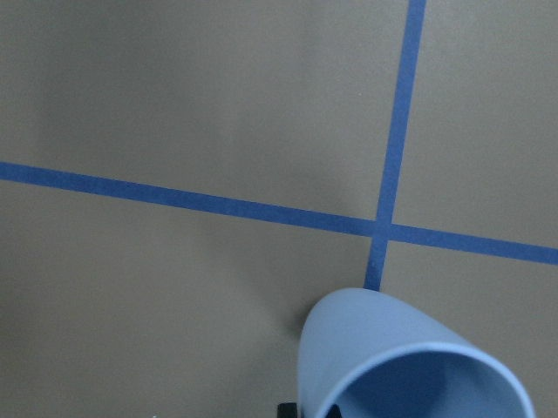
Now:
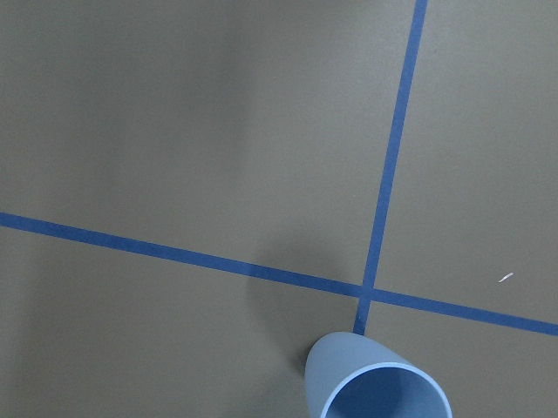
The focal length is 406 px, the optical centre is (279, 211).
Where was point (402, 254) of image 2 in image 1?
[431, 176]
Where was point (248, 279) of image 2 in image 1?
[221, 218]
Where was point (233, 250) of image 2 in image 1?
[197, 180]
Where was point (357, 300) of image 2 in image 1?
[370, 239]
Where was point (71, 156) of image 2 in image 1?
out of view
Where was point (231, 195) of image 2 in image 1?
[190, 105]
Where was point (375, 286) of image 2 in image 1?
[394, 221]
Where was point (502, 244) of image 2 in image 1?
out of view
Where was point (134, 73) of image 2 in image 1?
out of view
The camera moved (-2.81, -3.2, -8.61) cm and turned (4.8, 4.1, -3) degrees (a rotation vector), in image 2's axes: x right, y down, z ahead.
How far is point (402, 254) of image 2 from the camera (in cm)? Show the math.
Match in image 1: (431, 176)
Lens distortion: small
With the camera's turn undone = (431, 176) rotated by (-4.8, -4.1, 3) degrees = (399, 218)
Parallax in y = 218 − 254 = -36 px
Pixels from centre = 218 − 211 = 7 px
Depth = (focal length × move down − pixels from centre × move ahead) / parallax = (406 × (-3.2) − 7 × (-8.61)) / (-36) = (-1299.2 − (-60.27)) / (-36) = -1238.93 / (-36) = 34.4 cm
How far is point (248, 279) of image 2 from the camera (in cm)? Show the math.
Match in image 1: (221, 218)
Lens distortion: small
With the camera's turn undone = (221, 218) rotated by (-4.8, -4.1, 3) degrees = (189, 249)
Parallax in x = 189 − 248 = -59 px
Pixels from centre = 189 − 279 = -90 px
Depth = (focal length × move right − pixels from centre × move ahead) / parallax = (406 × (-2.81) − (-90) × (-8.61)) / (-59) = (-1140.86 − 774.9) / (-59) = -1915.76 / (-59) = 32.5 cm
